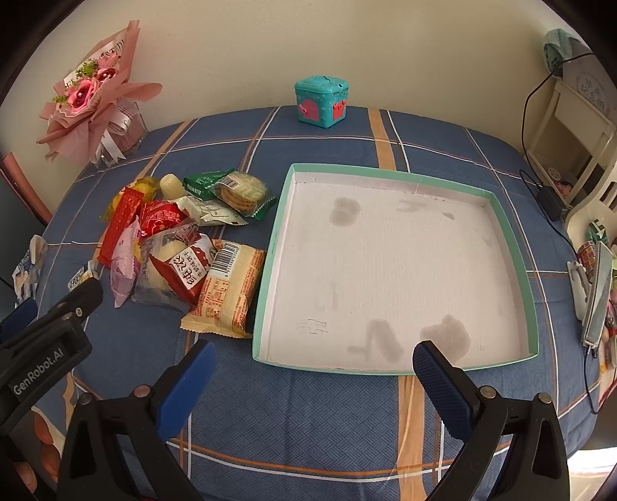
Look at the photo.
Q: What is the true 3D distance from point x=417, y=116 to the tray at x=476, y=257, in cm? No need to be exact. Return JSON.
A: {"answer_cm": 37}
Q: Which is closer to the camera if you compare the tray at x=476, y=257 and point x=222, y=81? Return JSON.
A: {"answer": "tray at x=476, y=257"}
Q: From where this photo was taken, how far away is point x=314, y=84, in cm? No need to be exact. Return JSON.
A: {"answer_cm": 31}
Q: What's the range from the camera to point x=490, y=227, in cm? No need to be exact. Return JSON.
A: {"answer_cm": 26}
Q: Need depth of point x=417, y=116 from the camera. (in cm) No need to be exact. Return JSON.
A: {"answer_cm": 41}
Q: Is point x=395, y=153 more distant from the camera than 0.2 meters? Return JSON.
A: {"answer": true}
